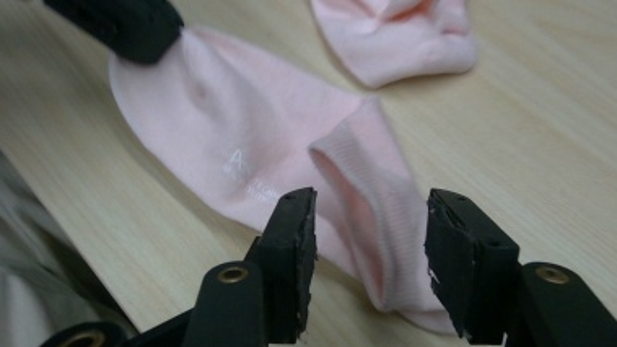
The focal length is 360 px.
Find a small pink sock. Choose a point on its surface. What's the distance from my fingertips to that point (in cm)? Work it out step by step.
Where the fingertips would meet: pixel (369, 215), depth ≈ 11.2 cm
Small pink sock: pixel (398, 39), depth ≈ 16.3 cm
Forward = object depth − fingertip depth = 16.3 − 11.2 = 5.1 cm
Right of the fingertips ≈ 1.7 cm
Down from the fingertips ≈ -7.8 cm
Total distance = √(forward² + right² + down²) = √(5.1² + 1.7² + (-7.8)²) = 9.5 cm
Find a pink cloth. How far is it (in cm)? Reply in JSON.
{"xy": [256, 134], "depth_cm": 14.5}
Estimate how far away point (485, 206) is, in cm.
15.3
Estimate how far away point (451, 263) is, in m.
0.079
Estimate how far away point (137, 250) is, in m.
0.143
